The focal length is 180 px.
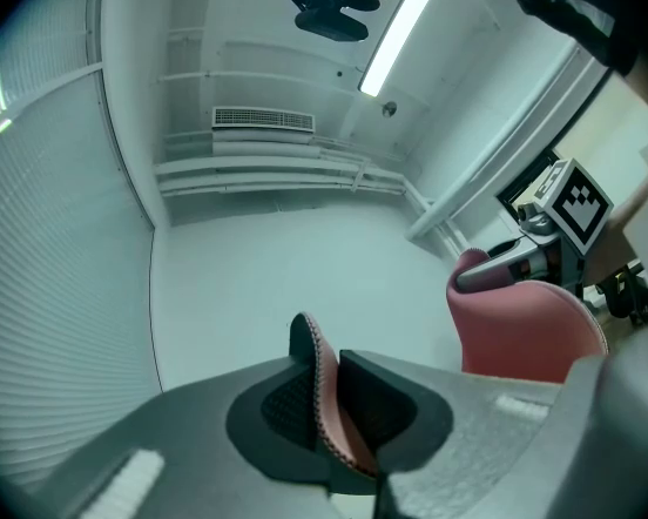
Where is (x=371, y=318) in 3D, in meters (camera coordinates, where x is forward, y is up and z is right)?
(1.472, -0.520, 0.414)

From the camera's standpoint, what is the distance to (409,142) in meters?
2.381

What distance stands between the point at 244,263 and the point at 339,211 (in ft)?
4.312

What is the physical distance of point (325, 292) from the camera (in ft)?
4.894

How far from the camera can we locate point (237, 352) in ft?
3.377

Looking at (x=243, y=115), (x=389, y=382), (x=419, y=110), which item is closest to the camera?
(x=389, y=382)

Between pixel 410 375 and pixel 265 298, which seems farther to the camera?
pixel 265 298

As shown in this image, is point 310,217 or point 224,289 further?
point 310,217

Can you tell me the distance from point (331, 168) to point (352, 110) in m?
0.786

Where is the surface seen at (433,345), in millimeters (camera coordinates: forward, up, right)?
(1479, -859, 1083)

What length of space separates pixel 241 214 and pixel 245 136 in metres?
0.744

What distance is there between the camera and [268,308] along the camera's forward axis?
4.180 feet

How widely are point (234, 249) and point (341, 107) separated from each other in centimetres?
202.3

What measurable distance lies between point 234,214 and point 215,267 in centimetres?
63.6

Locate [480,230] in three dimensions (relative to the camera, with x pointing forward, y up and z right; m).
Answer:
(1.878, 0.393, 2.085)

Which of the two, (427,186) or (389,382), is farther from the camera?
(427,186)

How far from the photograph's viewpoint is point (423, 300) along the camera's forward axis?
5.793ft

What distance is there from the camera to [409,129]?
2.255 metres

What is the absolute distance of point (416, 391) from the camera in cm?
6.1

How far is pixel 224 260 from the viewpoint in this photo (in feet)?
4.528

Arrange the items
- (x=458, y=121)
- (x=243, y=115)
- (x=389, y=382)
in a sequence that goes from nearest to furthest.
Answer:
(x=389, y=382) → (x=243, y=115) → (x=458, y=121)

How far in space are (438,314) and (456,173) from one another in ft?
6.098

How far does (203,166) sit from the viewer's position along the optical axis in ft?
4.015
